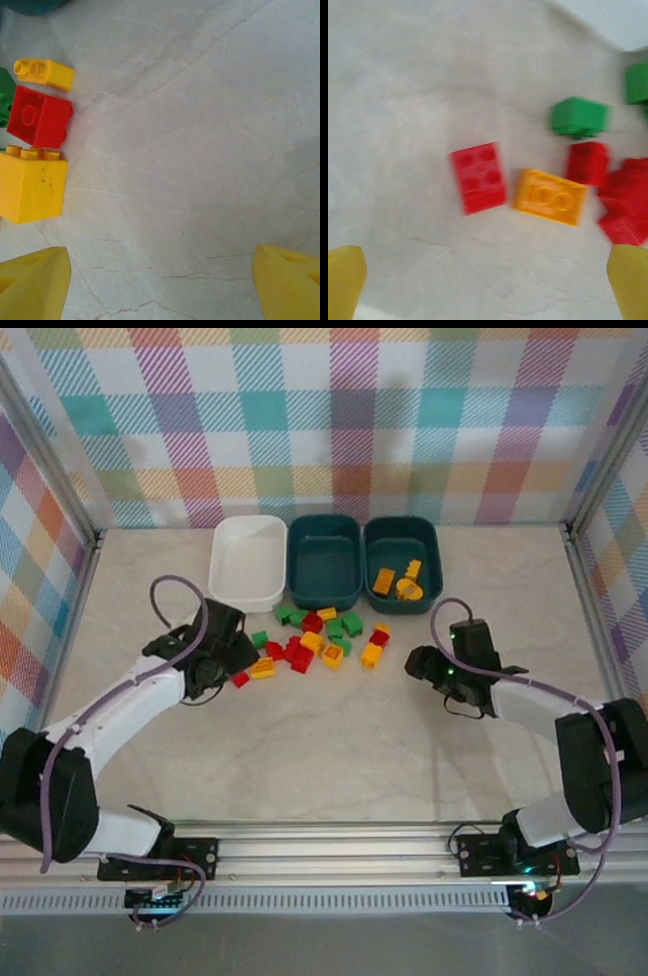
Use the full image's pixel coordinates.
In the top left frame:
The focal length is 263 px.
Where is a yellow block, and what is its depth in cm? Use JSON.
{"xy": [28, 183], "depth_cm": 15.2}
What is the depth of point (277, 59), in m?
0.110
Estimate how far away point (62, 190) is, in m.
0.173
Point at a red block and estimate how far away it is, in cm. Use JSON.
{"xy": [40, 116], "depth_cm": 15.1}
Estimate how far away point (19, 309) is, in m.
0.062
